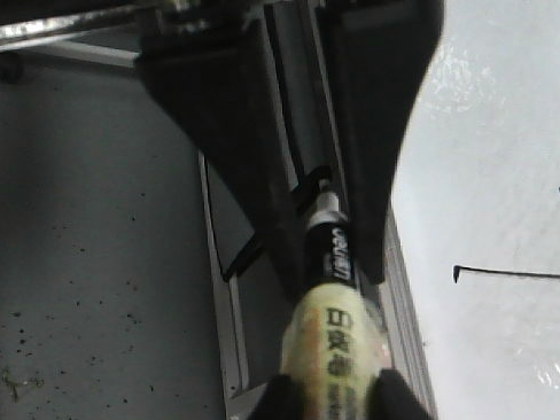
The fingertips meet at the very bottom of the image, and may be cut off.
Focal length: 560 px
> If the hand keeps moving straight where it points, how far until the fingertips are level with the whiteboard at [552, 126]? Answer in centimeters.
Around 21.4 cm.
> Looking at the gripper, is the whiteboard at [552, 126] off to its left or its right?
Right.
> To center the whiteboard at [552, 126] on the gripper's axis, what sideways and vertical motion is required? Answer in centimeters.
Right 12.2 cm, up 3.2 cm.
